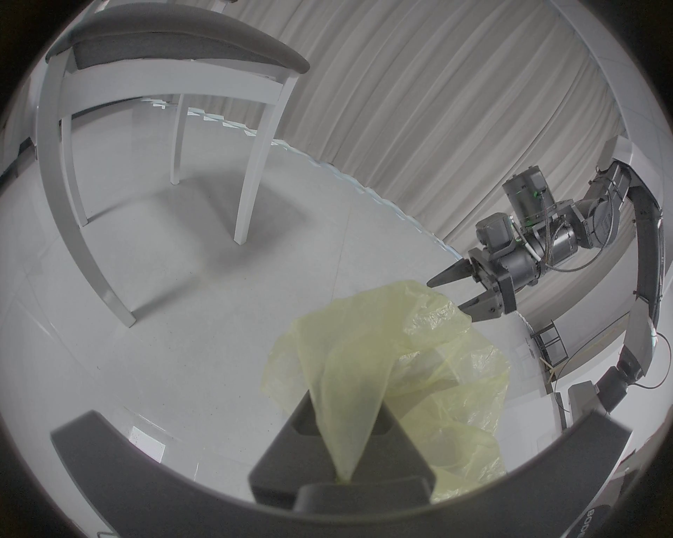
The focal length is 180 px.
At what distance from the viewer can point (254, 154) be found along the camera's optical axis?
11.96 inches

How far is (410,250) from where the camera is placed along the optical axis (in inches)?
40.21

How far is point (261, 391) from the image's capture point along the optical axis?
0.28 m

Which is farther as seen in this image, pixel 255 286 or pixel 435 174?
pixel 435 174

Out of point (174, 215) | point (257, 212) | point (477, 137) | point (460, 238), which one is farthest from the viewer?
point (460, 238)

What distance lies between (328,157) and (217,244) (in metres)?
1.12

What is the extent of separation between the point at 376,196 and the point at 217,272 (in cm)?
123.7

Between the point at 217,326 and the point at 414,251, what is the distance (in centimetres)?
103.7

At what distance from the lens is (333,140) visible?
3.619ft

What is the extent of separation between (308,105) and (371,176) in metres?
0.67

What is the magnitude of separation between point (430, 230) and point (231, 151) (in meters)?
1.56

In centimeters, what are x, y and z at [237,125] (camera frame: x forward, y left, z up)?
(107.5, 78.5, 114.0)

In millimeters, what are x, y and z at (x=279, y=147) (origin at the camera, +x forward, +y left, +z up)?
(1118, 412, 878)

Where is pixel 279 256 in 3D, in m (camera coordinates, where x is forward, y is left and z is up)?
(0.511, 0.164, 0.038)

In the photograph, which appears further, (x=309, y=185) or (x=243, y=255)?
(x=309, y=185)

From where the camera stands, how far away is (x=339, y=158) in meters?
1.20

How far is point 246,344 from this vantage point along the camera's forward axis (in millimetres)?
326

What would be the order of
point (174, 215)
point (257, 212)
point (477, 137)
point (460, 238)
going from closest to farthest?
point (174, 215) → point (257, 212) → point (477, 137) → point (460, 238)

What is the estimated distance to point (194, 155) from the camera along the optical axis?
1.985 ft

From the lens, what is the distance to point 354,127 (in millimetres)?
1039

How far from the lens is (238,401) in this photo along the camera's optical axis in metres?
0.25

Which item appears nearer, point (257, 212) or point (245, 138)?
point (257, 212)

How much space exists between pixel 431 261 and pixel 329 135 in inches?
43.02
